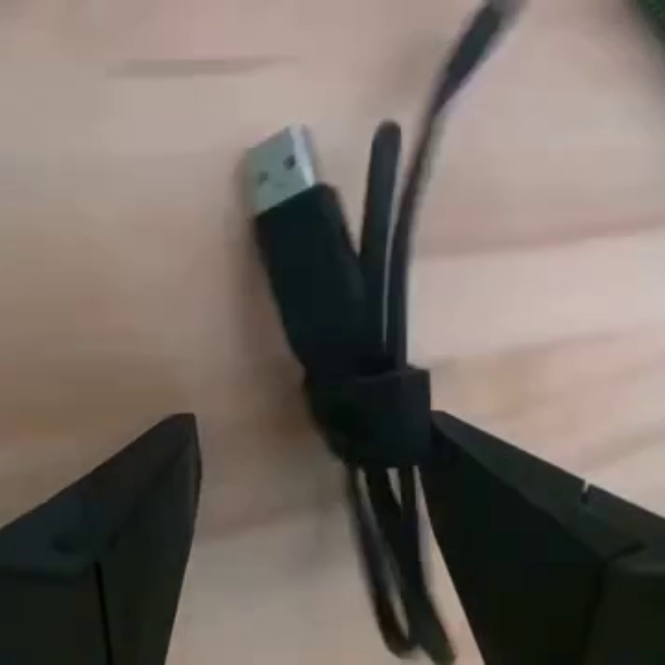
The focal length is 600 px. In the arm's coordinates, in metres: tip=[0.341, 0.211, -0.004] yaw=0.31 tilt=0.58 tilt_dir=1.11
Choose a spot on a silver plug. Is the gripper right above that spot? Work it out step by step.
Silver plug: pixel (350, 351)
Going straight down, the gripper lands at: (313, 442)
Offset right in the image ≈ 0.003 m
Offset up in the image ≈ 0.017 m
Image right, in the arm's axes = (cos(yaw), sin(yaw)) = (cos(0.31), sin(0.31)) = (0.952, 0.305)
Image up, in the arm's axes = (-sin(yaw), cos(yaw)) = (-0.305, 0.952)
Move = offset right × image right + offset up × image up = 0.003 × (0.952, 0.305) + 0.017 × (-0.305, 0.952) = (-0.002, 0.017) m
Goal = tip + move = (0.341, 0.211) + (-0.002, 0.017) = (0.339, 0.228) m
Length of the move = √((-0.002)² + 0.017²) = 0.017 m
Lined up (within 0.02 m)? 0.017 < 0.02, so yes
